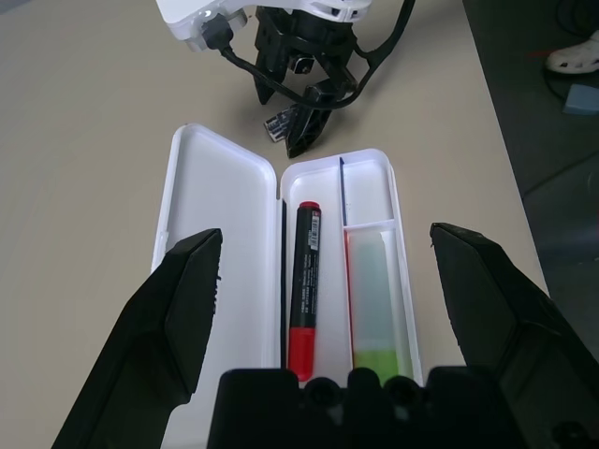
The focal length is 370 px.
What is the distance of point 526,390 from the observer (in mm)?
76

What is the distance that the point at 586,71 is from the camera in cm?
110.9

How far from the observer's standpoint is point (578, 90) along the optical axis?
1.098 metres

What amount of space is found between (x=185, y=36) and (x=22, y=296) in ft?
0.973

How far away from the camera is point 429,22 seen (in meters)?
0.339

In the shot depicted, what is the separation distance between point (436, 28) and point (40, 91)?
0.507m

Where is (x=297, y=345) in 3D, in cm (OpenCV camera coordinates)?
(-0.1, 7.6, 23.8)

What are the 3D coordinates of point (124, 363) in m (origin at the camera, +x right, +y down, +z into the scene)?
(-0.034, 0.026, 0.071)

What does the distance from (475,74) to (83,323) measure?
392 mm

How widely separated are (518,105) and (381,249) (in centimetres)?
117.8

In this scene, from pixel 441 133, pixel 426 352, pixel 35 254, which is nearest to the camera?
pixel 426 352

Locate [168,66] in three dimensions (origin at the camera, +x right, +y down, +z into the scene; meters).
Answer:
(-0.155, -0.190, 0.434)

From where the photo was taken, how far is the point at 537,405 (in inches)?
2.85

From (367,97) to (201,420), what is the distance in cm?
27.6

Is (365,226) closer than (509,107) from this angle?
Yes

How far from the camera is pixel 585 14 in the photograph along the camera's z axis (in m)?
1.206

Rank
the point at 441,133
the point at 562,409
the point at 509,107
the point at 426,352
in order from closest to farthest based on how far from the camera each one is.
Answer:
the point at 562,409 → the point at 426,352 → the point at 441,133 → the point at 509,107

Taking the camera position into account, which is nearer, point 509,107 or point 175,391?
point 175,391

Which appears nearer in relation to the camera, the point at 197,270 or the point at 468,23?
the point at 197,270

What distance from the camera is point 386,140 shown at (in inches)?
11.84

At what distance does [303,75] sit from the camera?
35.8 centimetres

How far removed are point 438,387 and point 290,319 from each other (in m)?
0.194

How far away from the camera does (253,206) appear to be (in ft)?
0.905
